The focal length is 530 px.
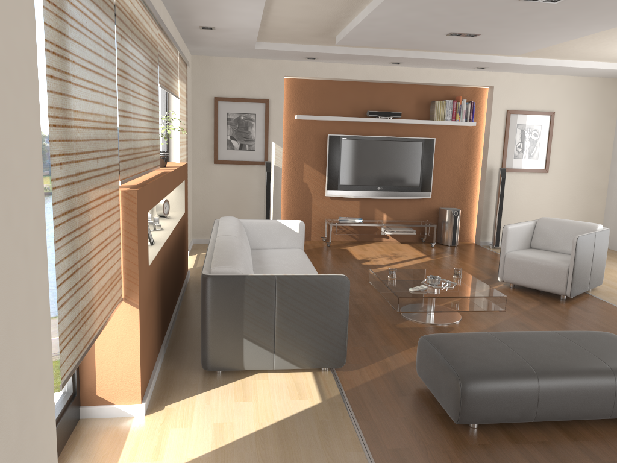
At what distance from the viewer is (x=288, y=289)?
3.27 meters

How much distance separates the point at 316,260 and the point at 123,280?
4.03m

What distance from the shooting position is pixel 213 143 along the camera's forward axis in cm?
723

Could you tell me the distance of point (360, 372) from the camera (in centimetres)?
346

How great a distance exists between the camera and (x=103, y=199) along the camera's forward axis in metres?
2.32

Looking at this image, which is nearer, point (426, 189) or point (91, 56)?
point (91, 56)

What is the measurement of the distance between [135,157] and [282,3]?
7.23 ft

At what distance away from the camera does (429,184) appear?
7901 millimetres

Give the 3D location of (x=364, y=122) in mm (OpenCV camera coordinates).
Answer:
(804, -1578, 7709)

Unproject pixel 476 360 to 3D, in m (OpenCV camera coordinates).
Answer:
(0.90, 0.69, 2.86)

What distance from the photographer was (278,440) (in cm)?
265

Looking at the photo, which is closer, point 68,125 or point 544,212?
point 68,125

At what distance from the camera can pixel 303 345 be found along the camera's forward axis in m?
3.34

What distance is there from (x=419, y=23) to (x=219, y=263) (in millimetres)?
2885

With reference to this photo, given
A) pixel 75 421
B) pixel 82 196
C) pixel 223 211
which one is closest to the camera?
pixel 82 196

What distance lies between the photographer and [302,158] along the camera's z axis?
768 cm

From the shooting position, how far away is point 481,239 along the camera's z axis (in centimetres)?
800

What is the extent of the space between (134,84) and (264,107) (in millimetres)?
4351

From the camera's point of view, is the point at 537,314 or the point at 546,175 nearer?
the point at 537,314

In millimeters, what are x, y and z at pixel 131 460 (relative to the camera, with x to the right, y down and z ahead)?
(-815, 1050, 2454)

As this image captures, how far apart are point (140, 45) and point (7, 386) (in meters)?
2.35

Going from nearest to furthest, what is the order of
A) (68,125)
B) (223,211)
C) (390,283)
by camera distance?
(68,125), (390,283), (223,211)

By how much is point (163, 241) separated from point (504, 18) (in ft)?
10.7
